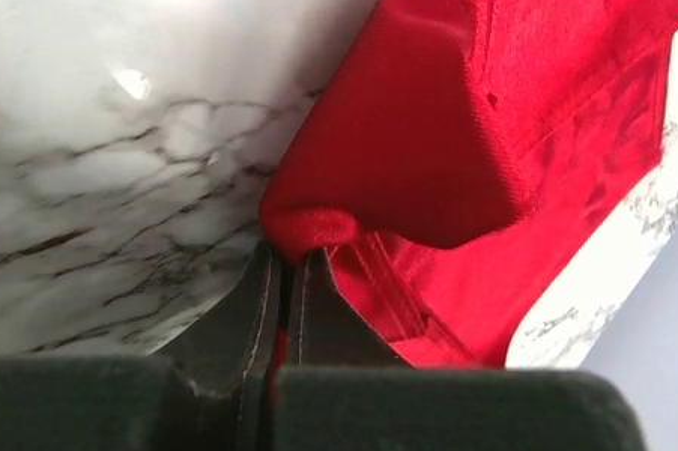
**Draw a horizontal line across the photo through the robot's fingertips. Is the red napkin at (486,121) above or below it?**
above

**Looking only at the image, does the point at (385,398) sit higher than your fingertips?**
no

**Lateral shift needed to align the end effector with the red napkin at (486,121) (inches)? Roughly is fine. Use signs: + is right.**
2

